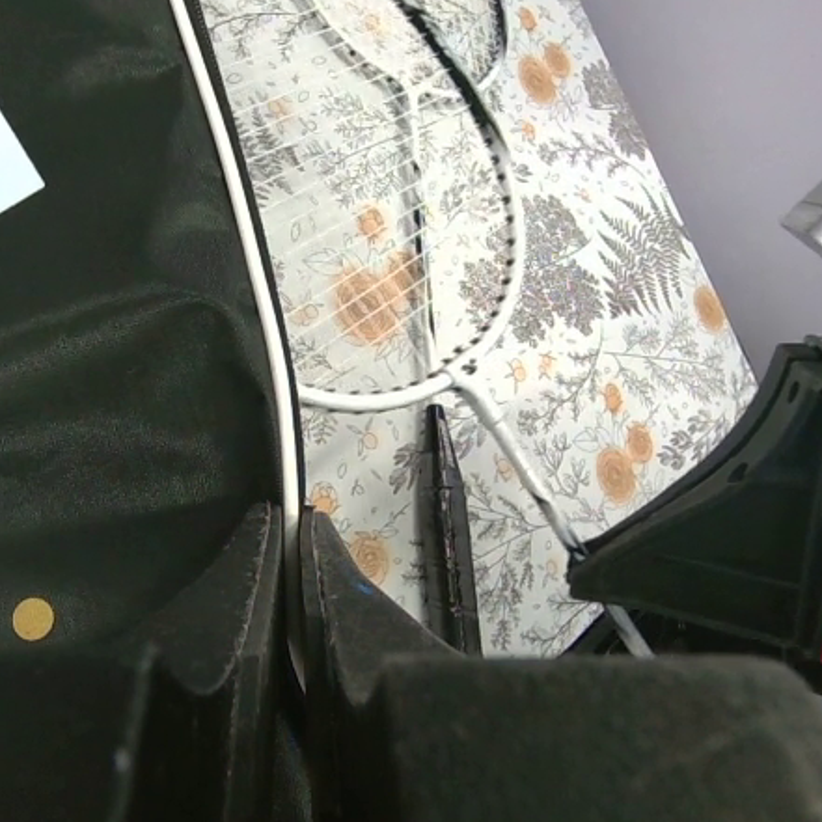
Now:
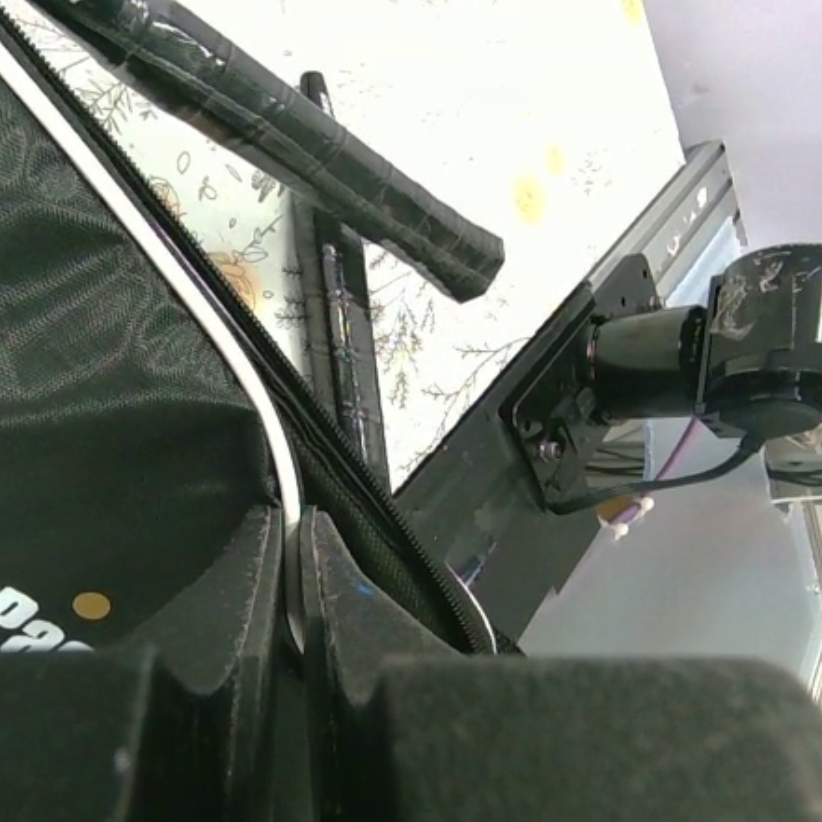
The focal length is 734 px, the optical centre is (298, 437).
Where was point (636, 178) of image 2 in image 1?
hidden
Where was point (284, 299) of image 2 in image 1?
[409, 563]
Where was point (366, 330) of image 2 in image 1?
[470, 591]
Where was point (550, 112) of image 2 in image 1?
[636, 404]
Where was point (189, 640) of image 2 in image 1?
on the gripper
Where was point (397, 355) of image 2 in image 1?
[500, 606]
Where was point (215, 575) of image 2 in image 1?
on the gripper
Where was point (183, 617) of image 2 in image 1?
on the gripper
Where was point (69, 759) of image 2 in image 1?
on the gripper
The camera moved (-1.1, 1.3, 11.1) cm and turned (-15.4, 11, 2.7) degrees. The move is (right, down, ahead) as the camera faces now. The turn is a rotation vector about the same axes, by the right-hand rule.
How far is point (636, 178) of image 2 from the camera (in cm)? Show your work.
Match in image 1: hidden, so can't triangulate
Depth ≈ 49.9 cm
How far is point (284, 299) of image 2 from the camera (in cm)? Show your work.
Match in image 1: (409, 563)
Lens distortion: small
With the camera's turn undone = (409, 563) rotated by (15.4, -11, -2.7) degrees = (267, 362)
Shift in y = 362 - 299 = 63 px
Pixels from centre = 362 - 437 = -75 px
Depth = (focal length × move down - pixels from centre × move ahead) / shift = (734 × 1.3 - (-75) × 11.1) / 63 = (954.2 - (-832.5)) / 63 = 1786.7 / 63 = 28.4 cm
